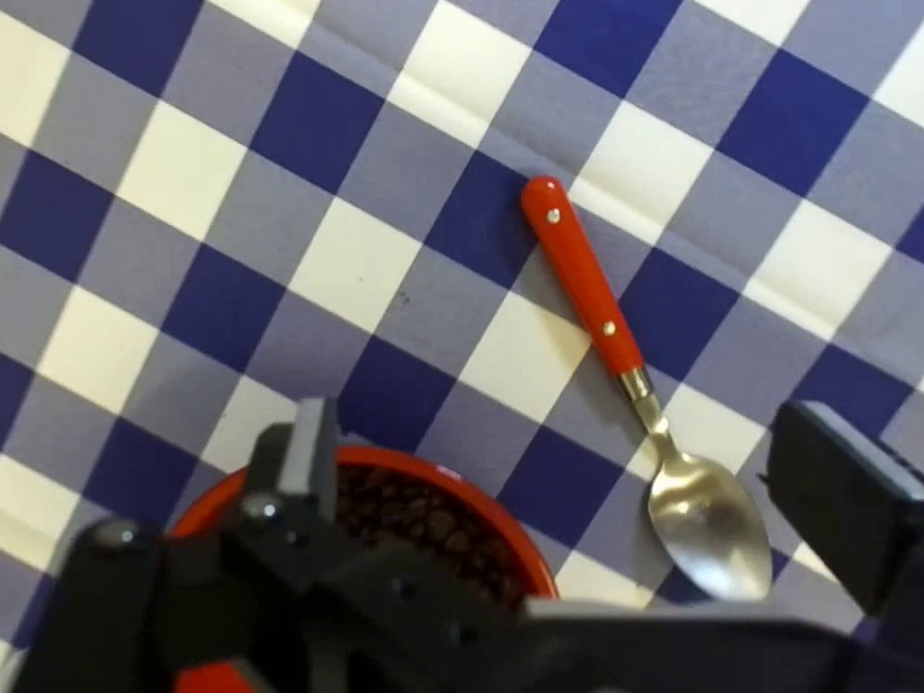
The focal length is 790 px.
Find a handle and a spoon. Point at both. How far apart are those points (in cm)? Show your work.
Handle: pixel (546, 206), depth ≈ 31.7 cm
Spoon: pixel (705, 514), depth ≈ 34.3 cm
Difference in the image plane ≈ 14.9 cm
Depth difference = 34.3 - 31.7 = 2.6 cm
Total distance = √(difference in the image plane² + depth difference²) = √(14.9² + 2.6²) = 15.1 cm
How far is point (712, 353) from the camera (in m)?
0.33
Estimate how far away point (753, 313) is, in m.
0.33
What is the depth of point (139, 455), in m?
0.36
